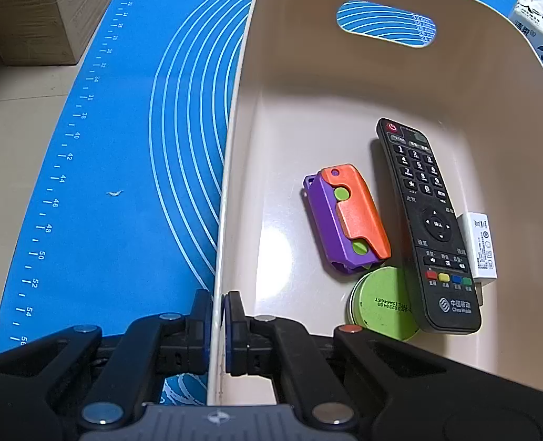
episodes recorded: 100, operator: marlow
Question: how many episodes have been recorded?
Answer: 100 episodes

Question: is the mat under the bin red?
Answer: no, it's blue

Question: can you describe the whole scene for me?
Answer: a pale plastic bin sits on a blue mat printed with white lines and curves. inside it are a remote control, a purple and orange object, a round green-topped tin and a small white block with printing on it. black gripper fingers reach in from the bottom, one on each side of the bin's wall.

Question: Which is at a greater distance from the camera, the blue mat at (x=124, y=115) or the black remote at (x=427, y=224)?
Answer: blue mat

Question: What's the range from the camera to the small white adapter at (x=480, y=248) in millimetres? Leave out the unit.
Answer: 233

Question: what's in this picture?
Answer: a black gripper is over the wall of a pale plastic bin that holds a few small items, with a blue mat underneath.

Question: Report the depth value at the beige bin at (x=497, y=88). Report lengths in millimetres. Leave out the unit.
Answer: 253

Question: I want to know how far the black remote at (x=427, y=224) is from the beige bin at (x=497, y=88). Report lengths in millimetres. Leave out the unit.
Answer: 128

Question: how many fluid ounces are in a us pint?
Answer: 16 fluid ounces

